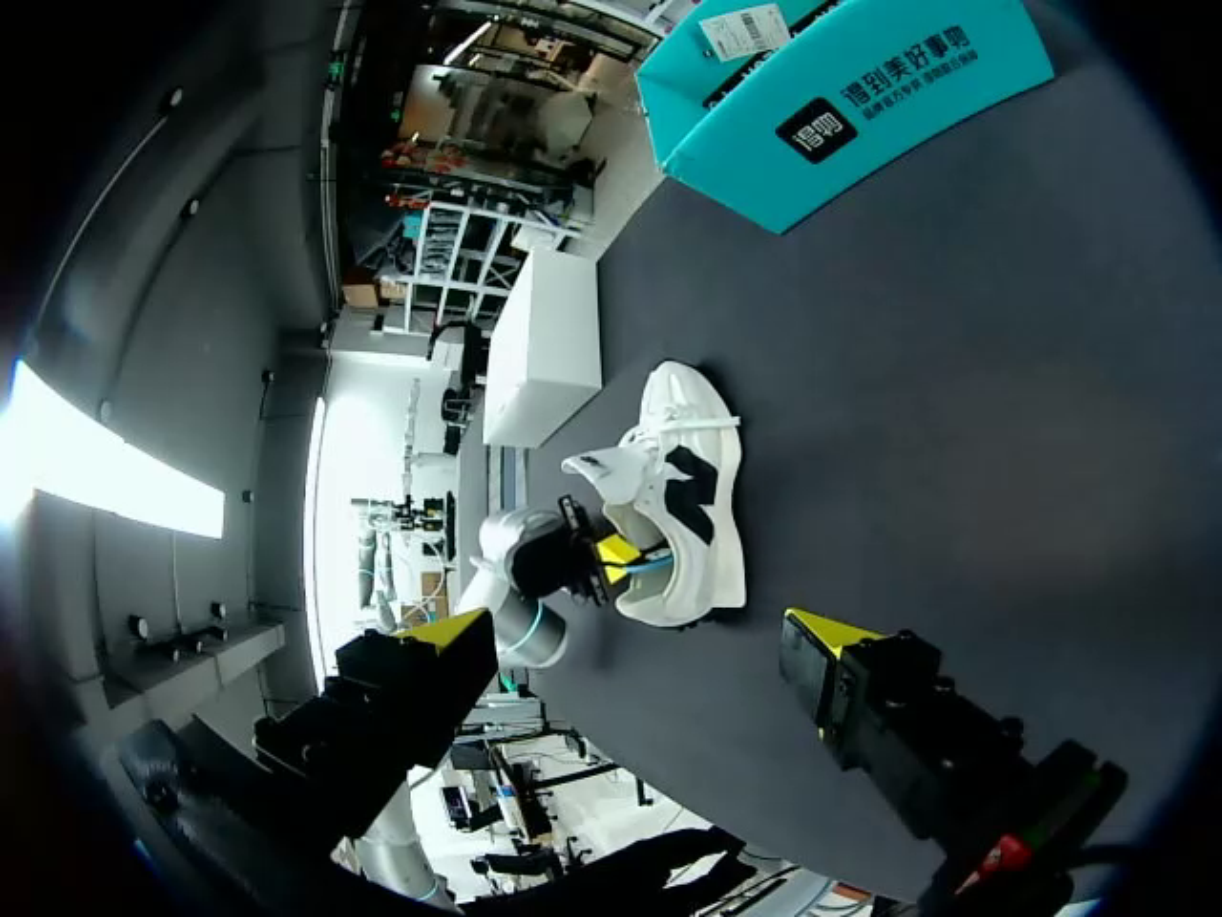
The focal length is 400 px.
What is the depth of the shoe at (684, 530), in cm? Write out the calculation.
Actual size ≈ 21.0 cm
Edge pixels: (640, 418), (714, 606)
Size in pixels = √((714 − 640)² + (606 − 418)²) = 202 px
Distance from the camera = focal length × actual size / size in pixels = 400 × 21.0 / 202 = 41.6 cm
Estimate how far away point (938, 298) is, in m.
0.222
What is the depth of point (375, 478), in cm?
396.6
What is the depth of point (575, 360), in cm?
67.6
